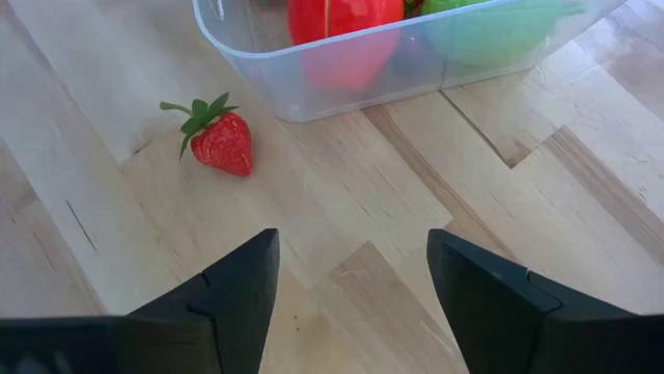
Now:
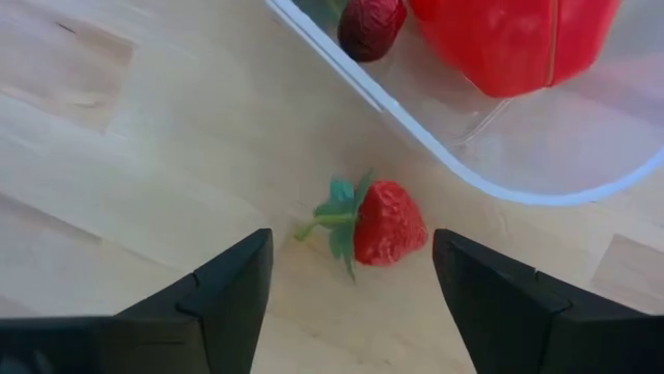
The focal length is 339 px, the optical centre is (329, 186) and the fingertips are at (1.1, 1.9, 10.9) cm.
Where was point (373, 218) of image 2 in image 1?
[212, 134]
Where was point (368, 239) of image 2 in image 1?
[202, 143]
